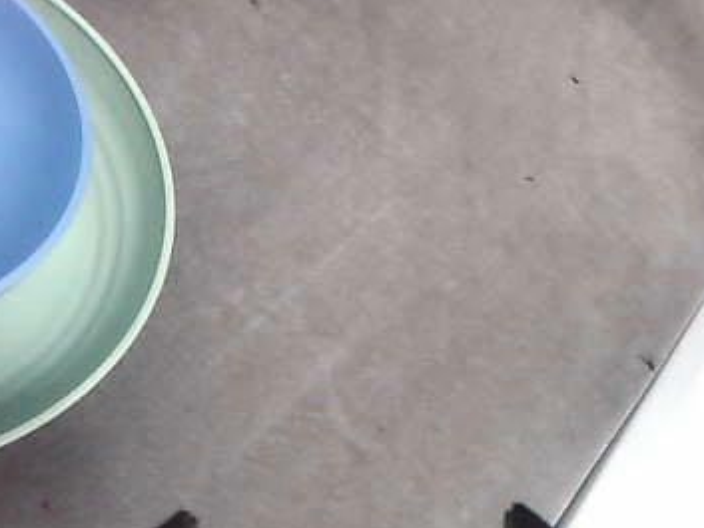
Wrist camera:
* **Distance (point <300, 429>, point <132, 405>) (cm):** 6.3
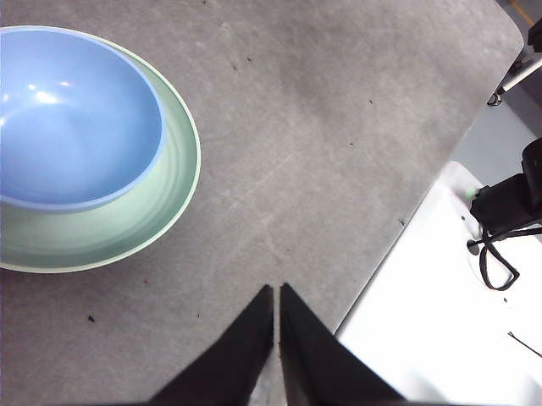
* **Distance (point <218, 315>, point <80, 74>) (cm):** 20.8
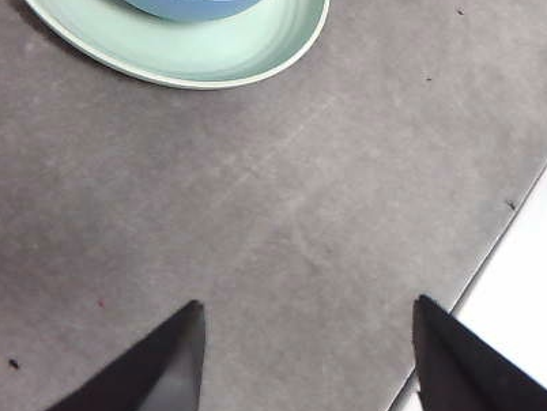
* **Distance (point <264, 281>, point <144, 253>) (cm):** 6.5
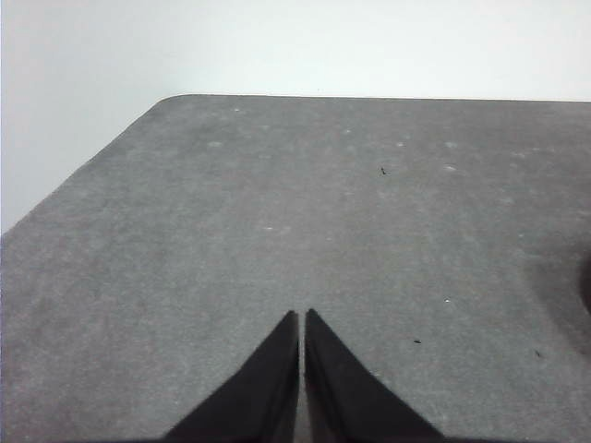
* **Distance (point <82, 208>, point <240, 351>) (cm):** 24.0
